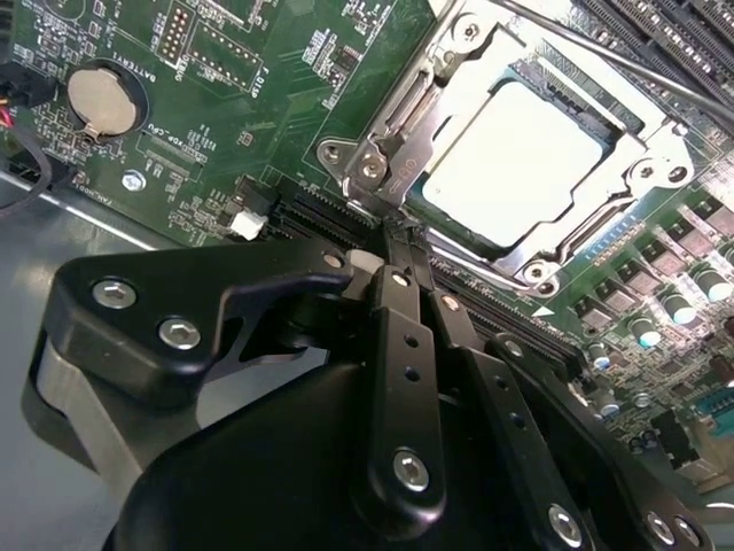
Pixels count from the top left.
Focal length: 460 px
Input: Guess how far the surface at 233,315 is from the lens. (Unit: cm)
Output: 8.7 cm
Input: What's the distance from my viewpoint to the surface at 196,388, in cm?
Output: 7.0 cm
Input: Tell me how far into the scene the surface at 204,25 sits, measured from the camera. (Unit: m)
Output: 0.125 m
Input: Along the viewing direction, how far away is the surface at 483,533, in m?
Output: 0.066 m
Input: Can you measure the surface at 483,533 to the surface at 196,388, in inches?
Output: 1.9 in
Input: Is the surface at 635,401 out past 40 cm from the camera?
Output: no
